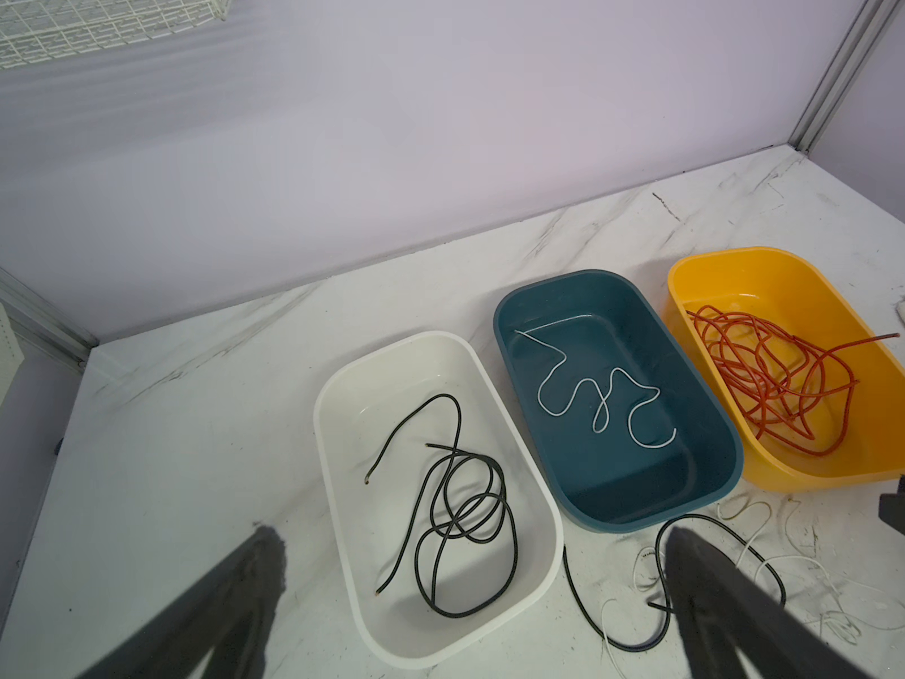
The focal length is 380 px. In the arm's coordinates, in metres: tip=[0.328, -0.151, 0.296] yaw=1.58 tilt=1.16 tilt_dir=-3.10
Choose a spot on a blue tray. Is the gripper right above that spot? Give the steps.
Blue tray: at (621, 486)
Spot straight below the gripper: (497, 629)
Error right in the picture ≈ 0.120 m
Error up in the picture ≈ 0.104 m
Picture right, in the arm's axes = (cos(yaw), sin(yaw)) = (cos(1.58), sin(1.58)) = (-0.009, 1.000)
Picture up, in the arm's axes = (-sin(yaw), cos(yaw)) = (-1.000, -0.009)
Move = error right * picture right + error up * picture up = 0.120 * (-0.009, 1.000) + 0.104 * (-1.000, -0.009) = (-0.105, 0.119) m
New position = tip + move = (0.328, -0.151) + (-0.105, 0.119) = (0.223, -0.032) m
Length of the move = sqrt((-0.105)^2 + 0.119^2) = 0.159 m
Lined up (within 0.02 m)? 0.159 >= 0.02, so no
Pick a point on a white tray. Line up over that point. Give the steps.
White tray: at (376, 390)
Spot straight below the gripper: (497, 629)
Error right in the picture ≈ -0.123 m
Error up in the picture ≈ 0.201 m
Picture right, in the arm's axes = (cos(yaw), sin(yaw)) = (cos(1.58), sin(1.58)) = (-0.009, 1.000)
Picture up, in the arm's axes = (-sin(yaw), cos(yaw)) = (-1.000, -0.009)
Move = error right * picture right + error up * picture up = -0.123 * (-0.009, 1.000) + 0.201 * (-1.000, -0.009) = (-0.200, -0.125) m
New position = tip + move = (0.328, -0.151) + (-0.200, -0.125) = (0.128, -0.276) m
Length of the move = sqrt((-0.200)^2 + (-0.125)^2) = 0.236 m
Lined up already (within 0.02 m)? 0.236 >= 0.02, so no
